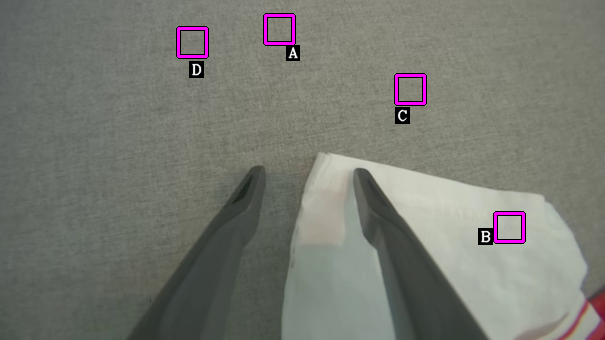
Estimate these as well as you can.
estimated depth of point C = 125 millimetres.
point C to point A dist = 79 millimetres.
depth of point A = 126 millimetres.
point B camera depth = 111 millimetres.
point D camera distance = 120 millimetres.
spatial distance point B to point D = 189 millimetres.
